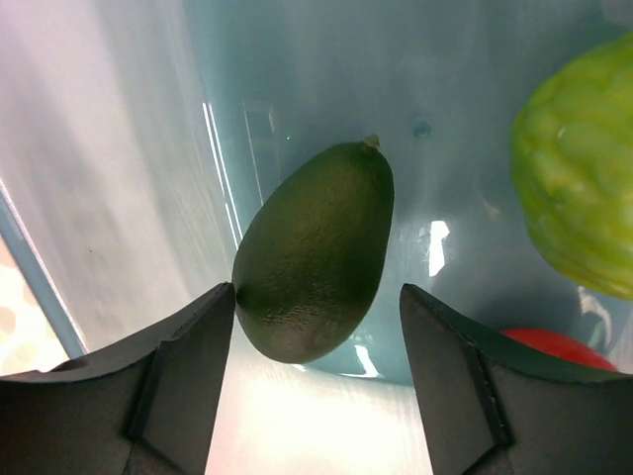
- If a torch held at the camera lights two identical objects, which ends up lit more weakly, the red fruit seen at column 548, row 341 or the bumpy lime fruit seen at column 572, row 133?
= the red fruit
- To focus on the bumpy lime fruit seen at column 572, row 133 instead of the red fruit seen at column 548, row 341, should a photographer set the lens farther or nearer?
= nearer
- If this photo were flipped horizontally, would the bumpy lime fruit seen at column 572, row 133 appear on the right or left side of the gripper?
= left
